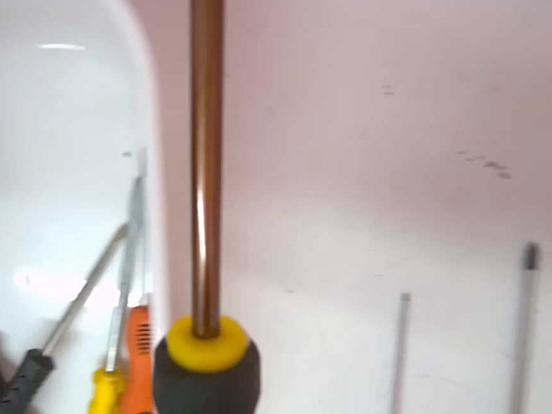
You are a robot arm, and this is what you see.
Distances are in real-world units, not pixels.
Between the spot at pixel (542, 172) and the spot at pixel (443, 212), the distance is 2.0 inches.
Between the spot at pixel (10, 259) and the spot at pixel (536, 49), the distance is 11.6 inches.
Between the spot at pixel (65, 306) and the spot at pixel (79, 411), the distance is 2.2 inches.
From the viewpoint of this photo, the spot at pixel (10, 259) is 8.4 inches away.
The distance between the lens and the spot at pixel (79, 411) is 8.4 inches.
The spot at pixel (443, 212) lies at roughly 9.3 inches from the camera.
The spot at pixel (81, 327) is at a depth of 8.6 inches.
